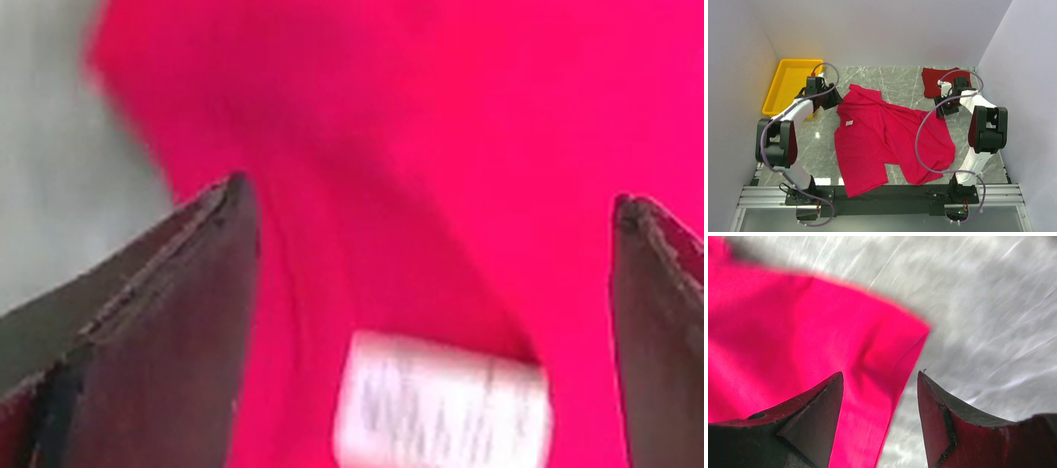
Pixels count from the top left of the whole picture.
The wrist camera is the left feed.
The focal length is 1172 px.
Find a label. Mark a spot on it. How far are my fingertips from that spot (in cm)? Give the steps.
Where the fingertips would meet: at (432, 217), depth ≈ 14.9 cm
Label: at (446, 428), depth ≈ 24.1 cm
Forward = object depth − fingertip depth = 24.1 − 14.9 = 9.2 cm
Right of the fingertips ≈ -0.1 cm
Down from the fingertips ≈ 5.4 cm
Distance = √(forward² + right² + down²) = √(9.2² + (-0.1)² + 5.4²) = 10.7 cm
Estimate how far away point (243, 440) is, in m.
0.229
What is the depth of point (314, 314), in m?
0.231
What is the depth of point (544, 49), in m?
0.245
